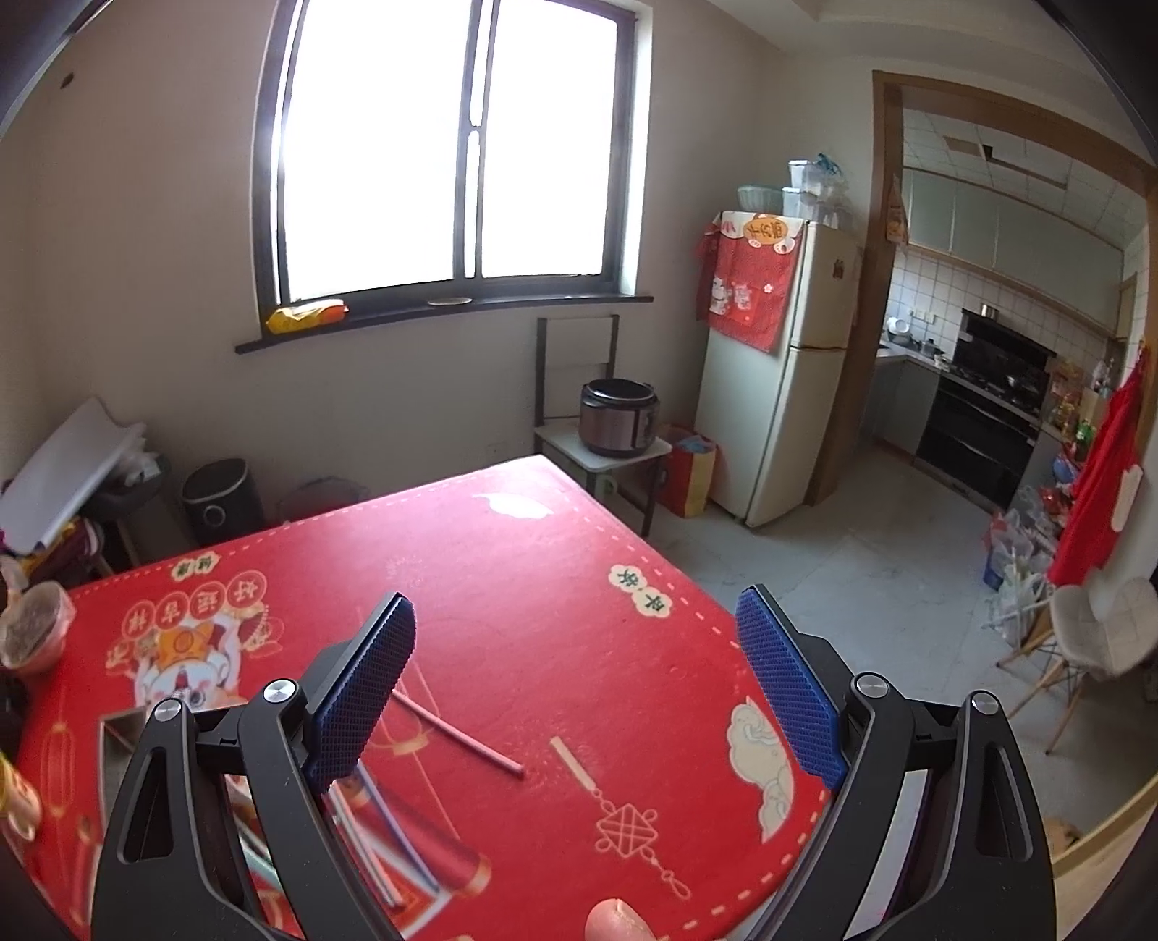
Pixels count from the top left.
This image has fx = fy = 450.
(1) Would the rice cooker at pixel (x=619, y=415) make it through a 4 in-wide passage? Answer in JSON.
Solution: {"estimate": false}
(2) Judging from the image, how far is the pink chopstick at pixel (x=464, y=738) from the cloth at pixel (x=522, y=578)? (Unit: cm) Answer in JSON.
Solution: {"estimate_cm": 25.2}
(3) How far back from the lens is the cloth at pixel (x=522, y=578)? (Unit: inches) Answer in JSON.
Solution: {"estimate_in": 23.7}
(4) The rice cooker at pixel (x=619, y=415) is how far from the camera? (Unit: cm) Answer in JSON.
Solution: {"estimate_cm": 144.3}
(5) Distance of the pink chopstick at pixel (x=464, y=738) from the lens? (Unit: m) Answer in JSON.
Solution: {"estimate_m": 0.386}
